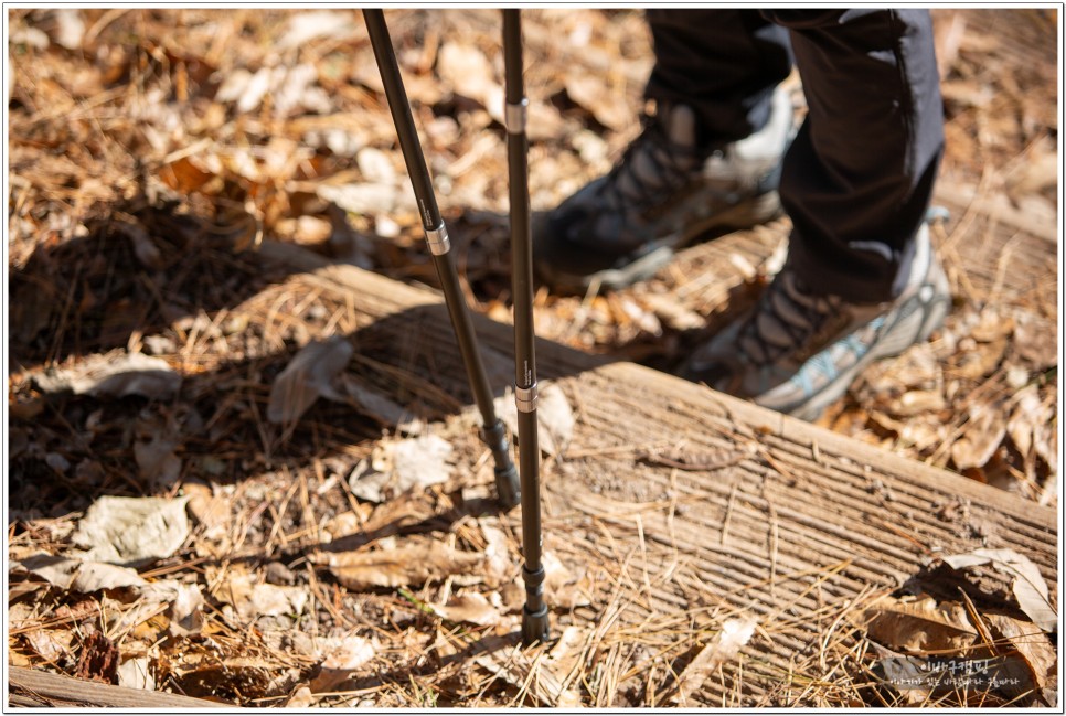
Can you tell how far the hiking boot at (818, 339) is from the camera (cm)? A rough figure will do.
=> 115 cm
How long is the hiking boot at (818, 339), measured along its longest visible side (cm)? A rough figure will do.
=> 30 cm
